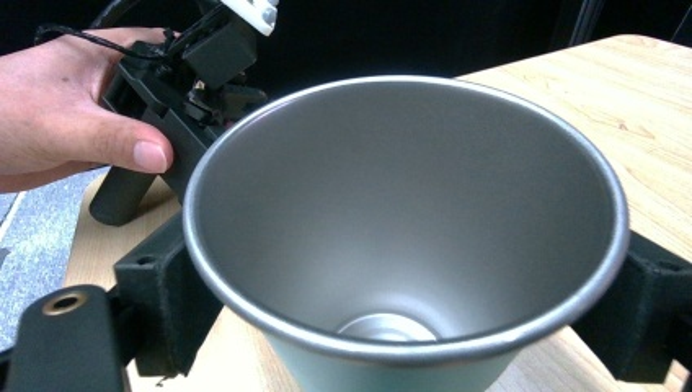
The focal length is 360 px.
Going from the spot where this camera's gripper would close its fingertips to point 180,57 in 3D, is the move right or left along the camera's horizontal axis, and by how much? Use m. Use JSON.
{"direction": "left", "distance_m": 0.088}

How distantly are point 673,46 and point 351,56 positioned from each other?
0.738 m

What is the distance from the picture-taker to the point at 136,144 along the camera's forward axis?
15.4cm

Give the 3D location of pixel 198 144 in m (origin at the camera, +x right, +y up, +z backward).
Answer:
(-0.067, 0.023, -0.160)

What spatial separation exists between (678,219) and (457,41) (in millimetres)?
1070

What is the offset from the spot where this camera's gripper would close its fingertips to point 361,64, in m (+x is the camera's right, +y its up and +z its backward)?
(0.038, 0.387, -0.916)

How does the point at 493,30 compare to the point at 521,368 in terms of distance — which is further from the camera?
the point at 493,30

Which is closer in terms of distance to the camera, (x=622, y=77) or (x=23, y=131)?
(x=23, y=131)

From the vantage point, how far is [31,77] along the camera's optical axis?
0.513 feet

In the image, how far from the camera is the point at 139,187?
0.216 meters

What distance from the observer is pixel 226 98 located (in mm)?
205

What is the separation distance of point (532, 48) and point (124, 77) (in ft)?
4.694

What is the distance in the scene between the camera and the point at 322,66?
980 millimetres

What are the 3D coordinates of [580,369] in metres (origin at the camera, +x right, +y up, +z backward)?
(0.095, -0.070, -0.142)

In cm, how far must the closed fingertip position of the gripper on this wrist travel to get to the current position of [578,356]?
11.2

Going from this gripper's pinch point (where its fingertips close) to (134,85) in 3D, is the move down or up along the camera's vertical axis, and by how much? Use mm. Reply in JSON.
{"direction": "up", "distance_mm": 57}

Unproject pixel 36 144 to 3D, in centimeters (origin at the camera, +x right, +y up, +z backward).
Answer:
(-13.3, 2.2, -15.2)

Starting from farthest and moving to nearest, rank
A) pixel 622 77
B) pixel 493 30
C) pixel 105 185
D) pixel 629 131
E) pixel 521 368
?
pixel 493 30
pixel 622 77
pixel 629 131
pixel 105 185
pixel 521 368

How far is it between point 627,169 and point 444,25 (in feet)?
3.220

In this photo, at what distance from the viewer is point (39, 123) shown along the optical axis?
0.149 meters

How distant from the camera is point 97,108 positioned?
0.159 m

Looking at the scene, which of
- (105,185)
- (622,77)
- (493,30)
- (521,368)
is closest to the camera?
(521,368)

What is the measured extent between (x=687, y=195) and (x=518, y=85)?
0.551 feet

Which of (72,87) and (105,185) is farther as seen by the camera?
(105,185)

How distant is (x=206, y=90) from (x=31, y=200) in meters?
1.468

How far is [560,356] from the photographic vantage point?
0.480ft

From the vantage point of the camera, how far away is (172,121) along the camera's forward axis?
0.160 metres
